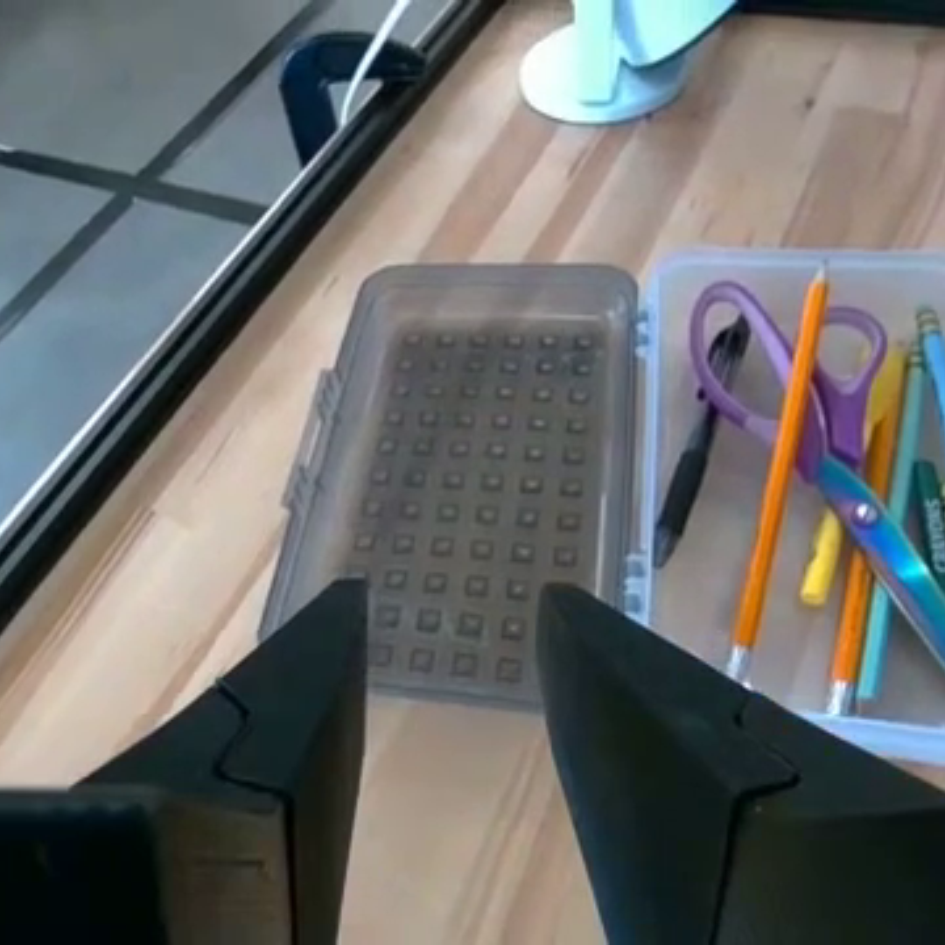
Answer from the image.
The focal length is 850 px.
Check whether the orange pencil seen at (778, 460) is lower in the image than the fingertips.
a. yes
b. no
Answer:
b
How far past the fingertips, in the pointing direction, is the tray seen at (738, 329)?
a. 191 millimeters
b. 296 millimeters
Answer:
b
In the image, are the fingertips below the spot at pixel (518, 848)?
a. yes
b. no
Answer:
b
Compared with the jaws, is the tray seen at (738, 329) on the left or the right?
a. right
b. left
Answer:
a
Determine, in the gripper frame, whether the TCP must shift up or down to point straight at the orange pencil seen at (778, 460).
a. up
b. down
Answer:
b
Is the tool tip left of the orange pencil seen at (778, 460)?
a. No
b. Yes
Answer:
b
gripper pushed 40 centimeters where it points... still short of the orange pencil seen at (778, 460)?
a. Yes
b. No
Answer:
b
